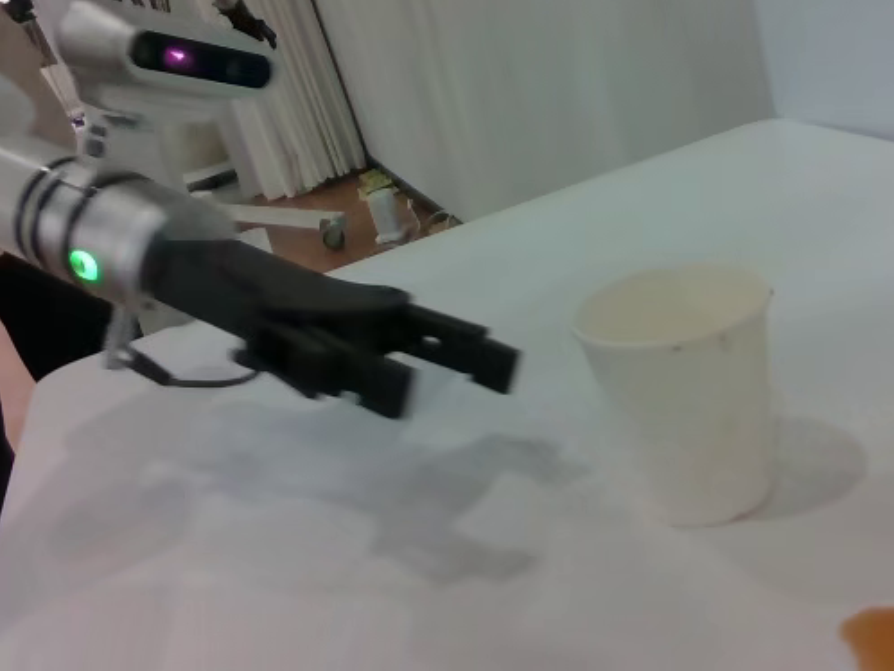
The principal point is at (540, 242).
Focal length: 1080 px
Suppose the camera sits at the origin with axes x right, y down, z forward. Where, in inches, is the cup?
(1.9, 2.0, 14.8)

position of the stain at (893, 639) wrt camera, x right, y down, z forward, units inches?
(4.3, 4.8, 13.2)

